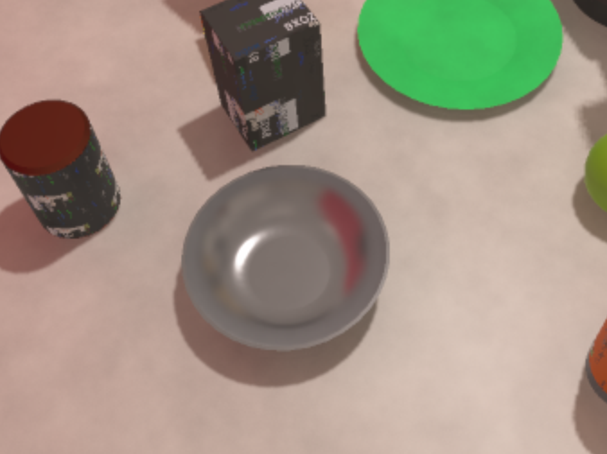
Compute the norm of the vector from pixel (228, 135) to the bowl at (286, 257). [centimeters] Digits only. 14
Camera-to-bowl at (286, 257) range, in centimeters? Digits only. 74
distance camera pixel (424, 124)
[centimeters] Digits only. 80
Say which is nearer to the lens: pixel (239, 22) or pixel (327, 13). pixel (239, 22)
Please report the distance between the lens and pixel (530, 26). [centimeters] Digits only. 84
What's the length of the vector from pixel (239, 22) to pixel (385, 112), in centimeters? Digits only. 18
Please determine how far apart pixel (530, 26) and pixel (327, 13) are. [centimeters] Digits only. 21
